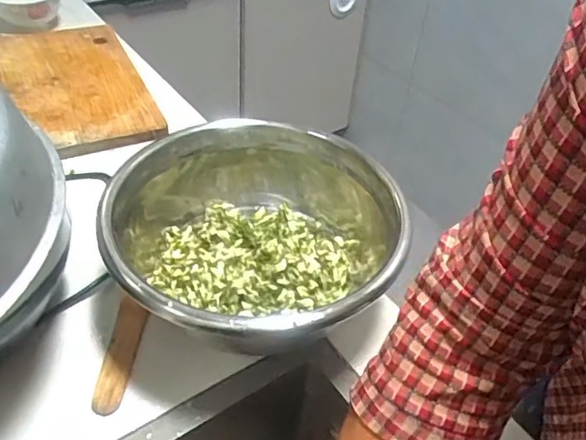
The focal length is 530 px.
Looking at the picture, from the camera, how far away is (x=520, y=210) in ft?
0.89

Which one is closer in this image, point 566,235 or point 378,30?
point 566,235

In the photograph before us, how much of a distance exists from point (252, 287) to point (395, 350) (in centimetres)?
18.4

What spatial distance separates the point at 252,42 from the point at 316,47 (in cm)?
22.6

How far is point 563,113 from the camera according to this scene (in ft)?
0.80

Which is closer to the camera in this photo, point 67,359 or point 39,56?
point 67,359

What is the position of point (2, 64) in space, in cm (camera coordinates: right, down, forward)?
(-43.6, -23.3, 79.6)

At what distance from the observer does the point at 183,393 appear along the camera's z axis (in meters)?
0.45

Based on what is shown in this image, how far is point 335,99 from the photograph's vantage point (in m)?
1.78

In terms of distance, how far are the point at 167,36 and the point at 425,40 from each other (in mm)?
738

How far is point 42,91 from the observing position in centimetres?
76.1

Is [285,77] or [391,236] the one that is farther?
[285,77]

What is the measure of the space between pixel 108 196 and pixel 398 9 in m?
1.24

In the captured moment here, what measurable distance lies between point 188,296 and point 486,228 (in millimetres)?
295

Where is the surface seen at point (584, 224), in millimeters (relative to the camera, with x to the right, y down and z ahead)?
(137, 2, 249)

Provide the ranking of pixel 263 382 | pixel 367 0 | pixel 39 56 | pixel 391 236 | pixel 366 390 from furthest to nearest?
pixel 367 0, pixel 39 56, pixel 391 236, pixel 263 382, pixel 366 390

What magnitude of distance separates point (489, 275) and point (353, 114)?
57.90 inches

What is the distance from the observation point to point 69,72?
0.81 m

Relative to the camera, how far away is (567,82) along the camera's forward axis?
0.794ft

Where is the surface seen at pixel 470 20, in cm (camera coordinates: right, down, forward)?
(52.2, -58.8, 155.9)

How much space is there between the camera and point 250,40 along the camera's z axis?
4.691 feet

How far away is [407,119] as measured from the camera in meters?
1.75

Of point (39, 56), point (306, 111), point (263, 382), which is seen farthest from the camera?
point (306, 111)
